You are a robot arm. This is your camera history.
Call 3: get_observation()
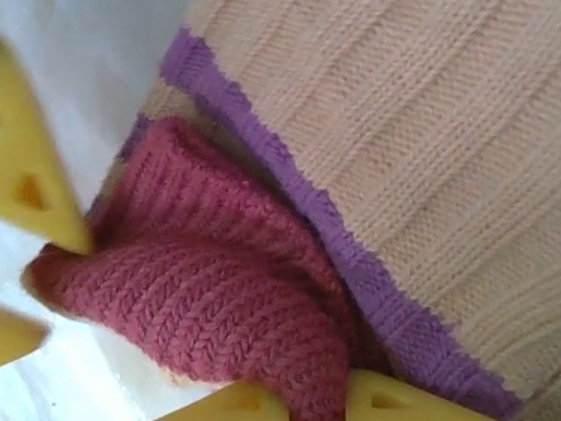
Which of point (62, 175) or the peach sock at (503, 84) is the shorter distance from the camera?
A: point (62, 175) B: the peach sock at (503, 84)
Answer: B: the peach sock at (503, 84)
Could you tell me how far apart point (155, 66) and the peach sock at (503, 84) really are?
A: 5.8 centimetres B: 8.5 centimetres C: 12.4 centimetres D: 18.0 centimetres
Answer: B: 8.5 centimetres
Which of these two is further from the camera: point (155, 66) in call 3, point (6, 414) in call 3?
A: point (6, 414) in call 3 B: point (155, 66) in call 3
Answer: A: point (6, 414) in call 3
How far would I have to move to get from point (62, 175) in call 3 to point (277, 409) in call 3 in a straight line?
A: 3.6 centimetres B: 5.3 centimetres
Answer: B: 5.3 centimetres
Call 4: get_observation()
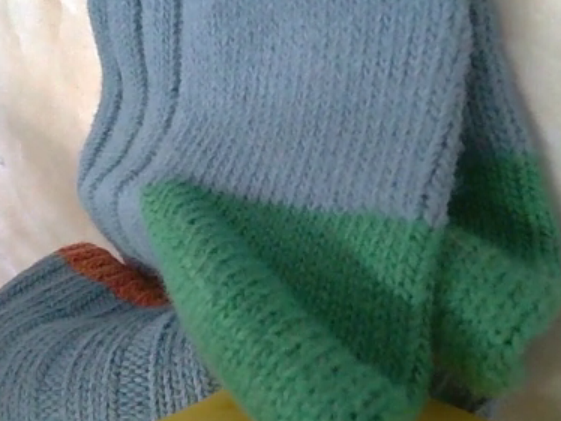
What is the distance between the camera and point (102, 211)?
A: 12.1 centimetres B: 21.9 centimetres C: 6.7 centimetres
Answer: A: 12.1 centimetres
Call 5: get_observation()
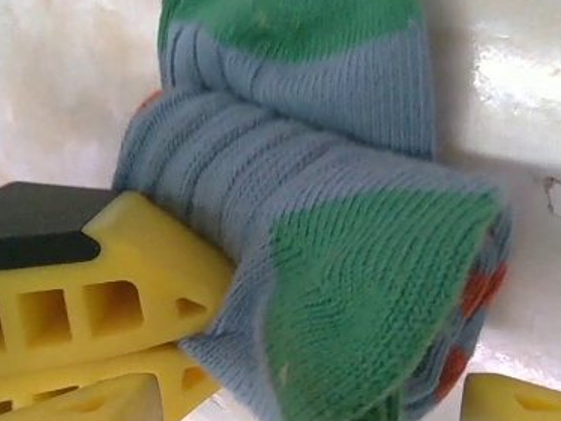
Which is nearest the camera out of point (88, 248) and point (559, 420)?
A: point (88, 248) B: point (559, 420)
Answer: B: point (559, 420)
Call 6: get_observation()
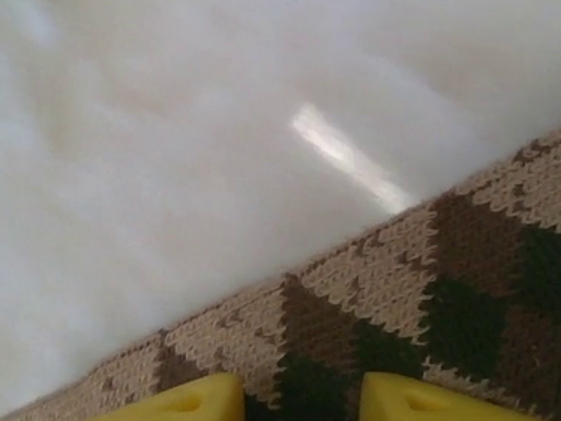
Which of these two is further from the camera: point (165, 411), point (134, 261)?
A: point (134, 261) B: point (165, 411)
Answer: A: point (134, 261)
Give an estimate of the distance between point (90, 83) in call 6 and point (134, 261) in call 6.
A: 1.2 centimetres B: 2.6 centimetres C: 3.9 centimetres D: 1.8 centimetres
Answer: C: 3.9 centimetres
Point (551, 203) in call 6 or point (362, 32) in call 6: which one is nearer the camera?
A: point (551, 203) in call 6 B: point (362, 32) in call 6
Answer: A: point (551, 203) in call 6
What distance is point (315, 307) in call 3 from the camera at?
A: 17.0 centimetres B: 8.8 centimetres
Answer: B: 8.8 centimetres
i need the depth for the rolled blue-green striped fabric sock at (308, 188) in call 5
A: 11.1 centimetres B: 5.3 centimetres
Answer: A: 11.1 centimetres
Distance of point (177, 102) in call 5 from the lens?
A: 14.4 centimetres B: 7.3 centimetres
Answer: A: 14.4 centimetres
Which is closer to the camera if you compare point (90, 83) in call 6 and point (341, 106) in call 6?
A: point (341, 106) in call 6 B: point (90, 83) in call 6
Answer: A: point (341, 106) in call 6
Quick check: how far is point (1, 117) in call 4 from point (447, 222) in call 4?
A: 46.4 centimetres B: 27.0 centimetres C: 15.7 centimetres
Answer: C: 15.7 centimetres
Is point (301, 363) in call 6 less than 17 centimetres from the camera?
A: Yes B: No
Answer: A: Yes
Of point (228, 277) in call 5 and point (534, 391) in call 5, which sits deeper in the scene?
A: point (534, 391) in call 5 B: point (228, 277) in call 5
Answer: B: point (228, 277) in call 5
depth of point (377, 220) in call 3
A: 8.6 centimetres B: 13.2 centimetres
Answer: A: 8.6 centimetres
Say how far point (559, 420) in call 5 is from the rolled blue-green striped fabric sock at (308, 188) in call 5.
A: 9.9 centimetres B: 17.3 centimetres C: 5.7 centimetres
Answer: C: 5.7 centimetres
